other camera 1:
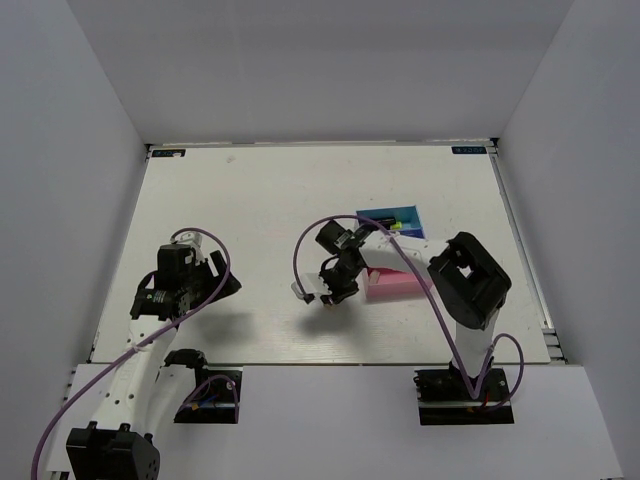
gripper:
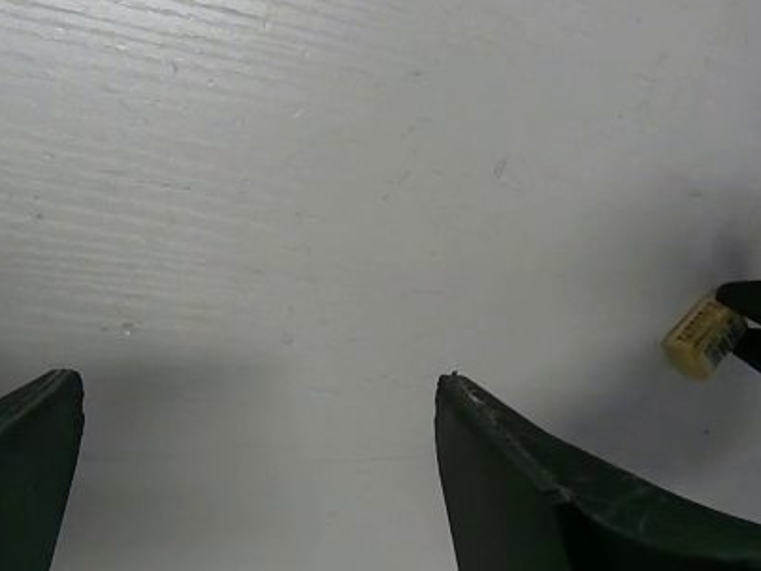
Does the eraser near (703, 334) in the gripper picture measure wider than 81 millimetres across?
no

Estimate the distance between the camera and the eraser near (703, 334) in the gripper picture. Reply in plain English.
The eraser near (703, 334) in the gripper picture has a depth from the camera of 314 millimetres.

